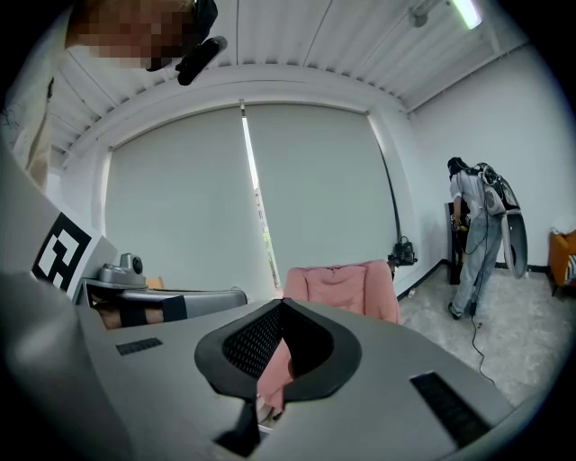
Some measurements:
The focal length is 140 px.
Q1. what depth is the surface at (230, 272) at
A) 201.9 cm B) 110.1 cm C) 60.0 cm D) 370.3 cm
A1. B) 110.1 cm

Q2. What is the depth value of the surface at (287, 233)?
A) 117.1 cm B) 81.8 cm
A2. A) 117.1 cm

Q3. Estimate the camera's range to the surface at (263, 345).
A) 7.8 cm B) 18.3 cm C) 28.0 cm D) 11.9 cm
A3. A) 7.8 cm

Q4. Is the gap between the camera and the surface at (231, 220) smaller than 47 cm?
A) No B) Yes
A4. A) No

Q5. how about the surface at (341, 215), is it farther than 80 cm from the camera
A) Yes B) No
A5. A) Yes

